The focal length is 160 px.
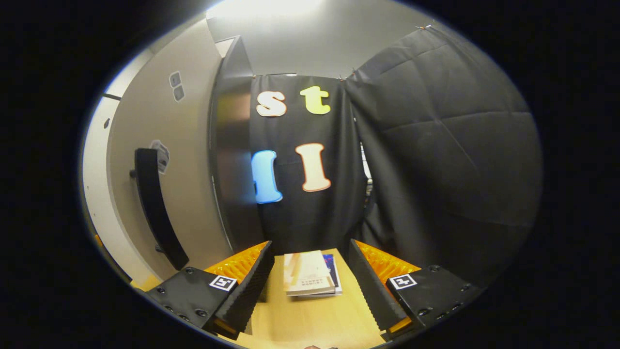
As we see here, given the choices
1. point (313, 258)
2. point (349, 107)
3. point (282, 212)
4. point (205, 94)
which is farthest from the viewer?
point (349, 107)

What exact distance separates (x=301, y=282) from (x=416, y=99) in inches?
36.10

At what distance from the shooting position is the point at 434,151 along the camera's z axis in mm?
427

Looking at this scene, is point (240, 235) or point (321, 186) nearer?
point (240, 235)

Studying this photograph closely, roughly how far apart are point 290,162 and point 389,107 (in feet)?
2.079

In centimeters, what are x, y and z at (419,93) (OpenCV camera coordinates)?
(44.2, -39.3, 42.0)

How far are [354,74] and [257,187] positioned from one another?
109.6 centimetres

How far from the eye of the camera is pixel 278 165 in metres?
0.829

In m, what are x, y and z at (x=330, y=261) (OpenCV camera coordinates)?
(0.083, 0.409, 0.571)

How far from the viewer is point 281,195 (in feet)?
2.594

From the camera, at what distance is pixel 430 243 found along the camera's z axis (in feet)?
1.466

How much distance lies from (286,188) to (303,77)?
95.4 centimetres

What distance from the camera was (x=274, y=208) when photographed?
80.0 centimetres

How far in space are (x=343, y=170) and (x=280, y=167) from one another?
1.298ft

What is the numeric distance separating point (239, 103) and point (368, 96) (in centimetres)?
73.6

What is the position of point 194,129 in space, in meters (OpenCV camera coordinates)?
(-0.225, -0.107, 0.219)

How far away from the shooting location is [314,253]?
61.9cm

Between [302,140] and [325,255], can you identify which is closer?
[325,255]

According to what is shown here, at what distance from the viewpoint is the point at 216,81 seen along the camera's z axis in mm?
239

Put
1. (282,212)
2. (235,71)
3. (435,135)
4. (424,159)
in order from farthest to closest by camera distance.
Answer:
(282,212)
(424,159)
(435,135)
(235,71)

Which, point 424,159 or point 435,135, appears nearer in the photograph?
point 435,135

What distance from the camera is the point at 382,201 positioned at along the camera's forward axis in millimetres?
791

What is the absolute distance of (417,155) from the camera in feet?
1.689
